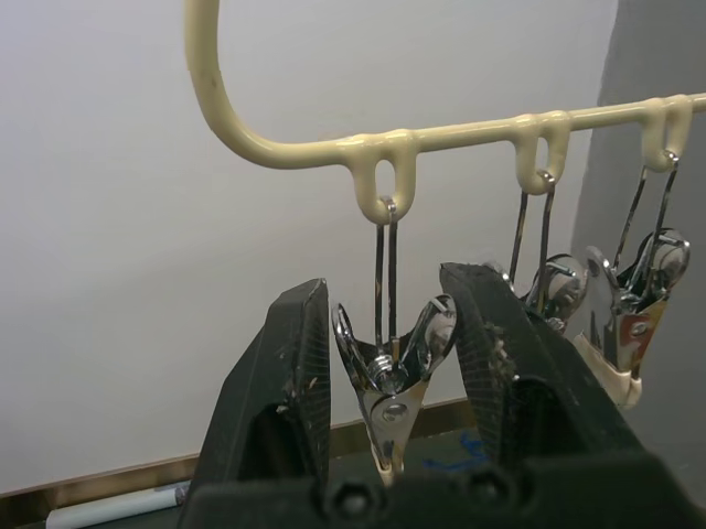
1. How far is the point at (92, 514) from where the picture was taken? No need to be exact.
It's roughly 81 centimetres from the lens.
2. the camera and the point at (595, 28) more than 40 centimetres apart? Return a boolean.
true
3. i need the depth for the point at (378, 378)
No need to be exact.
Close to 11 centimetres.
